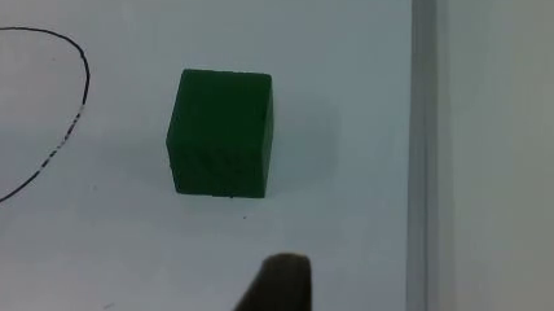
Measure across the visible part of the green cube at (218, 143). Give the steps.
Physical size ~ 6.9 cm
Edge pixels: (216, 196), (223, 71)
Size in pixels = sqrt((223 - 216)**2 + (196 - 71)**2) = 125 px
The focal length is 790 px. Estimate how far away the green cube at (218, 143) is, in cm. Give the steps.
Depth = focal length * physical size / size in pixels = 790 * 6.9 / 125 = 43.6 cm
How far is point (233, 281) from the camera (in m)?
0.401
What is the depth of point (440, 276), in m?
0.407
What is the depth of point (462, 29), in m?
0.527
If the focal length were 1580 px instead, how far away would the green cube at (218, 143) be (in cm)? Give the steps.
Depth = focal length * physical size / size in pixels = 1580 * 6.9 / 125 = 87.2 cm
